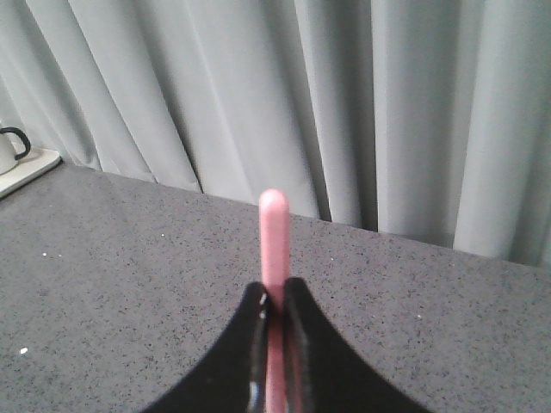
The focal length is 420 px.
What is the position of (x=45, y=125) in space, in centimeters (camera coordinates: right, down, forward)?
(-41.7, -13.1, 78.4)

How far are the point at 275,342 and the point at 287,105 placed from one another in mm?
408

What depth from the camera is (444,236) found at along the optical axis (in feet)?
1.622

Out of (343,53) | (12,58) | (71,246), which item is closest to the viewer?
(343,53)

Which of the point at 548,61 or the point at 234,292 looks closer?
the point at 548,61

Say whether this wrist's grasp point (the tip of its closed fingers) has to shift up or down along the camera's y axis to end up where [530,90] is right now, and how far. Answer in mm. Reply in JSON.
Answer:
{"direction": "up", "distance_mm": 119}

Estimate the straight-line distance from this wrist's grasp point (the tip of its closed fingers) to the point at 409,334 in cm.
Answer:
30.8

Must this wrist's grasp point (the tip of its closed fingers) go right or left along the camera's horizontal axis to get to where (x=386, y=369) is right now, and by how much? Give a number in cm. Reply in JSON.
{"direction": "right", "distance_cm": 9.4}

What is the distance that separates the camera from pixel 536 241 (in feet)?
1.489

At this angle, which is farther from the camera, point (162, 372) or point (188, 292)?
point (188, 292)

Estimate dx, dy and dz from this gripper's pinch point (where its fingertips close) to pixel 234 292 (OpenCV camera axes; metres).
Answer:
(-0.045, 0.072, 0.347)

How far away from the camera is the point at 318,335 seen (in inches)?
3.26

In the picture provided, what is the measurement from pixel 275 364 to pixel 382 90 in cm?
35.7

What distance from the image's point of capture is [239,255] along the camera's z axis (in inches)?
20.19

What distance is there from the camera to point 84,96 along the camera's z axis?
2.095 feet

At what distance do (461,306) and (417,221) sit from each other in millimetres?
130

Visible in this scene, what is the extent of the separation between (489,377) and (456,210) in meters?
0.175

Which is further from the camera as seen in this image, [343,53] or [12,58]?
[12,58]

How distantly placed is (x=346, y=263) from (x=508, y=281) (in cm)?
15.7

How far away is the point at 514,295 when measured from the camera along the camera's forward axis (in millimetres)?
402

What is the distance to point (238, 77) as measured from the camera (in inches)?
18.57

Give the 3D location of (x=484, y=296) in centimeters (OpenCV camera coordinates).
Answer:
(20.1, 9.5, 40.6)

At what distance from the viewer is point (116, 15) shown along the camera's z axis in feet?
1.683

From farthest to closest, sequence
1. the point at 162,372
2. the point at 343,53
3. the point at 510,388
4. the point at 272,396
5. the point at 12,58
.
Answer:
the point at 12,58 → the point at 343,53 → the point at 162,372 → the point at 510,388 → the point at 272,396

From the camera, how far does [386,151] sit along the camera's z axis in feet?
1.483

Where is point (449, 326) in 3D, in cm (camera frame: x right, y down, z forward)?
(16.0, 11.7, 38.5)

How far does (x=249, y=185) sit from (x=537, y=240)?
13.48 inches
